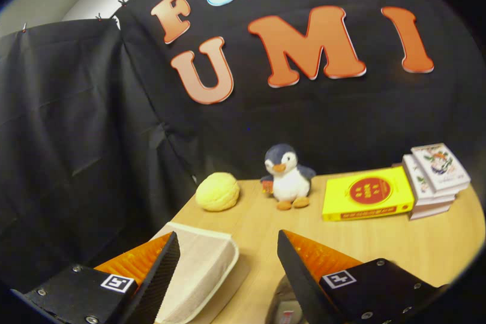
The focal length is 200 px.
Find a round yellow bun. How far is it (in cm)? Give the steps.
Pixel: (218, 188)
Edge pixels: (196, 191), (239, 191)
Apparent span = 239 - 196 = 43 px
True span ≈ 15.0 cm
Depth = focal length * true span / apparent span = 200 * 15.0 / 43 = 69.8 cm
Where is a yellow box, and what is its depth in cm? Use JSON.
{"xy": [370, 194], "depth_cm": 44.4}
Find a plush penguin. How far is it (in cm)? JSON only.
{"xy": [290, 176], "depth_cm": 58.4}
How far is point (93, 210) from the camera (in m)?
0.701
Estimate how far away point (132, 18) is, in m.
0.783
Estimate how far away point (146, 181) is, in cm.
102.5
